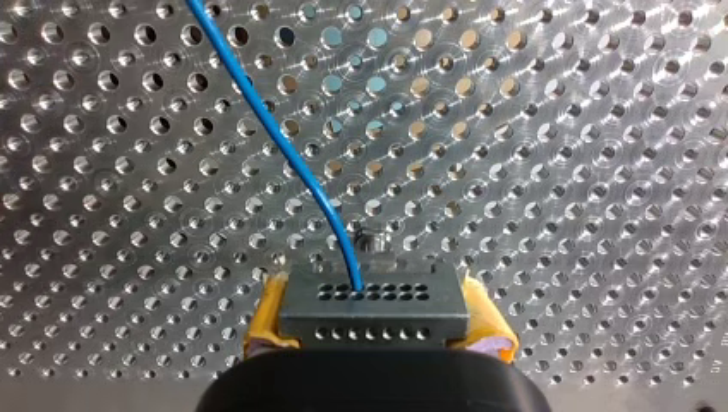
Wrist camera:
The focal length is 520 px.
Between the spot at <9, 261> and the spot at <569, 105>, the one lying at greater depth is the spot at <9, 261>.
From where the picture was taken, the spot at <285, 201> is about 10.2 inches away.
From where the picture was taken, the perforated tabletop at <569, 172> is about 10.0 inches away.
